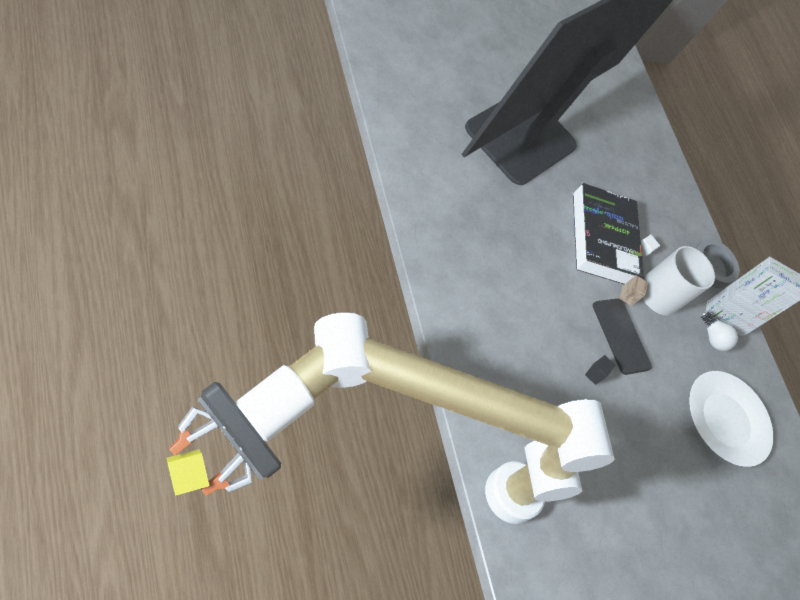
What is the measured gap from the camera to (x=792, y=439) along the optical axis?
5.633ft

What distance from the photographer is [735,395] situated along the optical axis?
1703 mm

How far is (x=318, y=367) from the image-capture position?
1139 mm

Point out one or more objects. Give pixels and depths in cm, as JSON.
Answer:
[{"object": "plate", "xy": [731, 418], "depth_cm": 167.5}, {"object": "block", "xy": [633, 290], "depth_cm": 168.5}]

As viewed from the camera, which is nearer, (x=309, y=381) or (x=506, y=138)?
(x=309, y=381)

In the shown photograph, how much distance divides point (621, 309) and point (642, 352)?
0.295 feet

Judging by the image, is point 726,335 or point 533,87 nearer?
point 533,87

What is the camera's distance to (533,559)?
1.378 meters

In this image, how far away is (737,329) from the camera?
1.786m

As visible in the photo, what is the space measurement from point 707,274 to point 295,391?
932 mm

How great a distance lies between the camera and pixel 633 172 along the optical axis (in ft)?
6.266

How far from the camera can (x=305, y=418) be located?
211.8 centimetres

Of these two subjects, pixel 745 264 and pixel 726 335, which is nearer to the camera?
pixel 726 335

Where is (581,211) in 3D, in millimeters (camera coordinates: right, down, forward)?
(351, -171, 1753)

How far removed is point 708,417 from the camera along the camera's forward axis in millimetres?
1654

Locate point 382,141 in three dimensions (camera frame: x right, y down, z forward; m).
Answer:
(-0.032, -0.292, 1.670)

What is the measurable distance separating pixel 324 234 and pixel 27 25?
3.067ft

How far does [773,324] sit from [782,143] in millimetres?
885
